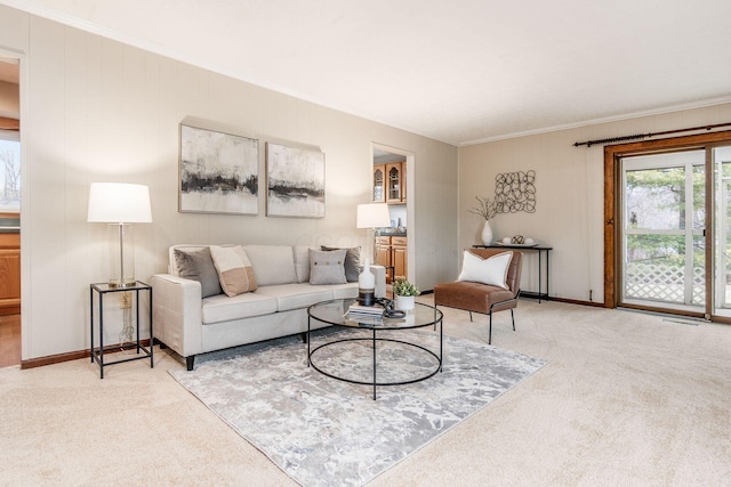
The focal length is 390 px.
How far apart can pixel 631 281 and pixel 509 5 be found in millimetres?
4286

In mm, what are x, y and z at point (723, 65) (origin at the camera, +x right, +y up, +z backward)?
(3191, 1588, -3504)

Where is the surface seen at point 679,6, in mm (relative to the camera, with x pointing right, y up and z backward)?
(2062, 1563, -2586)

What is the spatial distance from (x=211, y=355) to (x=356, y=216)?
2.48 m

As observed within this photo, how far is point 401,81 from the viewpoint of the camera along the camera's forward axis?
393 centimetres

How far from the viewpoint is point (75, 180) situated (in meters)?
2.92

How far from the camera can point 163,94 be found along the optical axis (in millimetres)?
3340

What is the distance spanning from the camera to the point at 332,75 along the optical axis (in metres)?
3.79

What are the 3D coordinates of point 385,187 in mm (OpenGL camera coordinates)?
(375, 1050, -7379)

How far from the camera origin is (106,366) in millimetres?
2809

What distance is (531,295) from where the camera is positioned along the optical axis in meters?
5.77

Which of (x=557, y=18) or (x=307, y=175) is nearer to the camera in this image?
(x=557, y=18)

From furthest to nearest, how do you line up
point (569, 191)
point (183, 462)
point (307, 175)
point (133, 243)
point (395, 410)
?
1. point (569, 191)
2. point (307, 175)
3. point (133, 243)
4. point (395, 410)
5. point (183, 462)

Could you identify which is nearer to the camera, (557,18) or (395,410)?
(395,410)

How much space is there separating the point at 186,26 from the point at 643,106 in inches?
193

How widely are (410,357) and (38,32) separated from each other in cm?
353

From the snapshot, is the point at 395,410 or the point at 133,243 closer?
the point at 395,410

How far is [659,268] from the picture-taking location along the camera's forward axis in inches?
199

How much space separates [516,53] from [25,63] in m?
3.65

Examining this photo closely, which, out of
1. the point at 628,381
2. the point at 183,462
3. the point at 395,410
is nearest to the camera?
the point at 183,462

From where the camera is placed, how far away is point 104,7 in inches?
105

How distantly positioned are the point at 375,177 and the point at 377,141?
2.30 m

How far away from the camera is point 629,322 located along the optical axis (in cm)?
432
